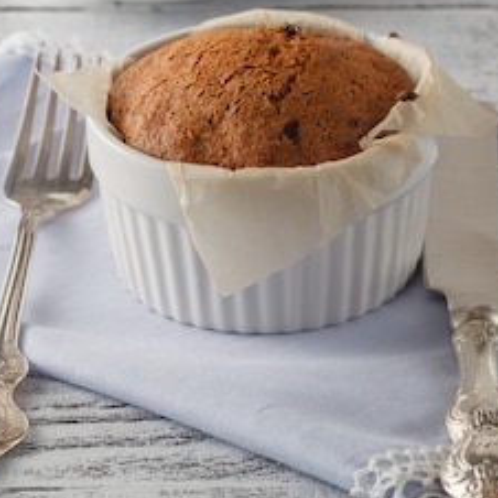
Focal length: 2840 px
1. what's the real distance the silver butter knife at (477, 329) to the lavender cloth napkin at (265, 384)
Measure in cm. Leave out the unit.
5.9
